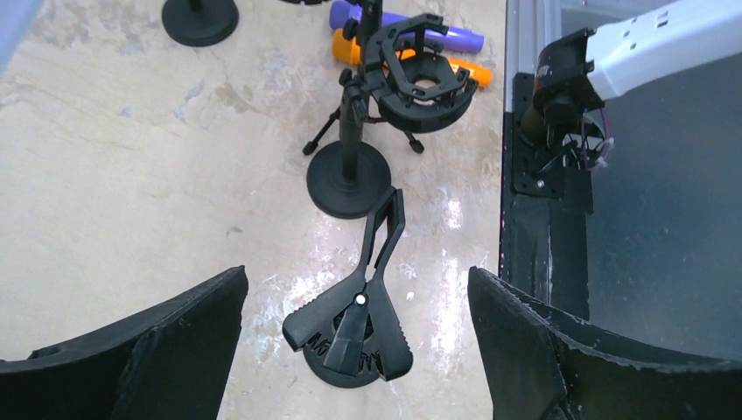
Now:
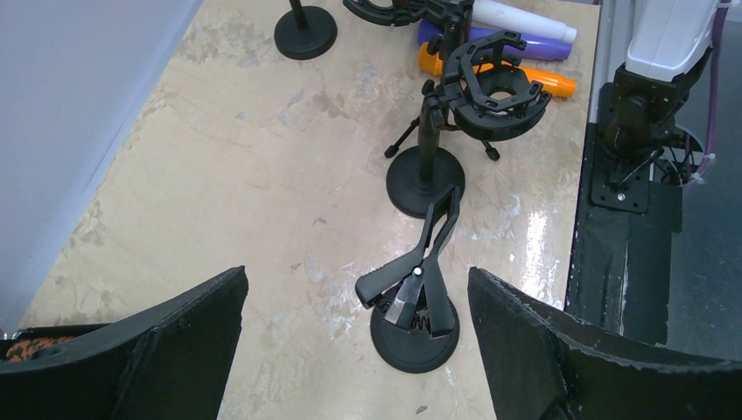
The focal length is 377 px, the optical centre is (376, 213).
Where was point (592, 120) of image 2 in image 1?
[508, 109]
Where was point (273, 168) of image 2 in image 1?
[172, 173]
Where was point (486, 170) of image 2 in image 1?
[412, 163]
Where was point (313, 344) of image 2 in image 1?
[237, 372]
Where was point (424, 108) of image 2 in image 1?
[345, 99]
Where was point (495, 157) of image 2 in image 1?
[420, 149]
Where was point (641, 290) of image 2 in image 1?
[565, 273]
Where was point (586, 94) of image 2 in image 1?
[501, 84]
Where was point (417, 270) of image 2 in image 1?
[360, 298]
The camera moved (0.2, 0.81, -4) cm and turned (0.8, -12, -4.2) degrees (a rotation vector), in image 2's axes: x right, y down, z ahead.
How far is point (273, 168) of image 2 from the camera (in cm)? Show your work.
Same point in image 1: (172, 173)
Lens distortion: small
With the camera's turn undone = (172, 173) rotated by (-0.8, 12, 4.2) degrees = (268, 171)
Disparity in x = 268 - 273 = -5 px, too small to triangulate
Depth: about 57.0 cm
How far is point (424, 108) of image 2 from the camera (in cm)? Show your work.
Same point in image 1: (345, 99)
Lens distortion: small
With the camera's turn undone = (345, 99) rotated by (-0.8, 12, 4.2) degrees = (432, 105)
Disparity in x = 432 - 424 = 8 px, too small to triangulate
Depth: about 37.1 cm
